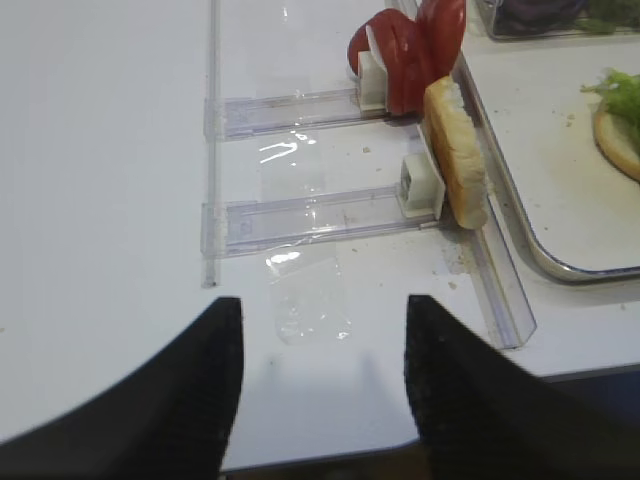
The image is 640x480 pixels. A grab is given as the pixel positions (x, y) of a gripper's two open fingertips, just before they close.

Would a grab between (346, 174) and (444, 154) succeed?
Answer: No

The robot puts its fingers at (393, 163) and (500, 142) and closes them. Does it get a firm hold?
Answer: Yes

